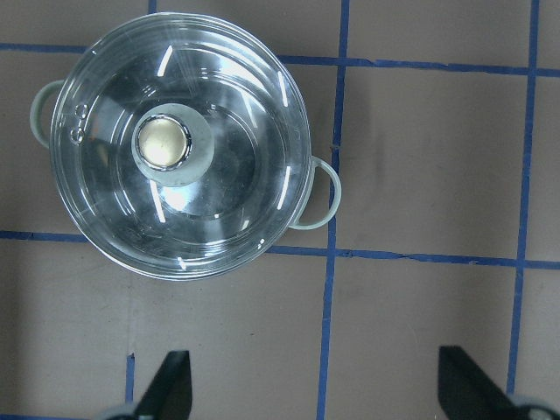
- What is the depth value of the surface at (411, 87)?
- Roughly 19.8 in from the viewpoint.
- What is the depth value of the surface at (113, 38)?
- Roughly 14.4 in from the viewpoint.
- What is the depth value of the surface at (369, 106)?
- Roughly 19.9 in from the viewpoint.
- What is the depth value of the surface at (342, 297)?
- Roughly 20.1 in from the viewpoint.
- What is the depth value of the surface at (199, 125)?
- Roughly 13.2 in from the viewpoint.
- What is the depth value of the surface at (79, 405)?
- Roughly 20.3 in from the viewpoint.
